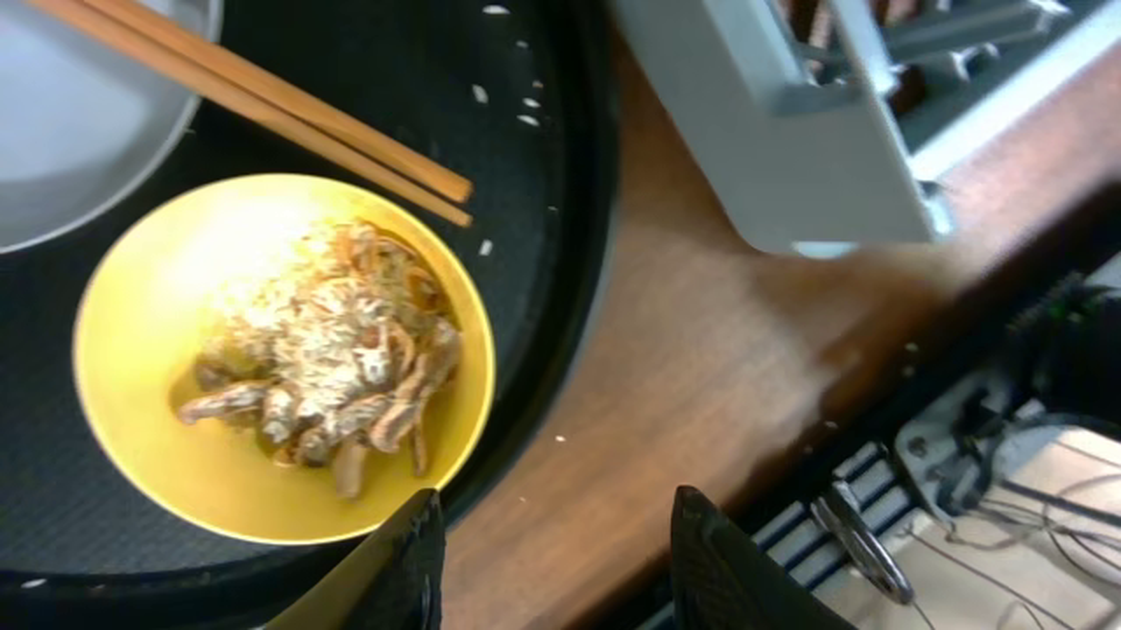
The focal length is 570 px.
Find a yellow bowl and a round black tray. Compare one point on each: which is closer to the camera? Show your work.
Yellow bowl: at (204, 242), depth ≈ 17.5 cm
Round black tray: at (107, 562), depth ≈ 22.5 cm
Depths: 17.5 < 22.5
Closer: yellow bowl
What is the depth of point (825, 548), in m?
0.282
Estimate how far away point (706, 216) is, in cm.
24.5
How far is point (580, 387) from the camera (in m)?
0.253
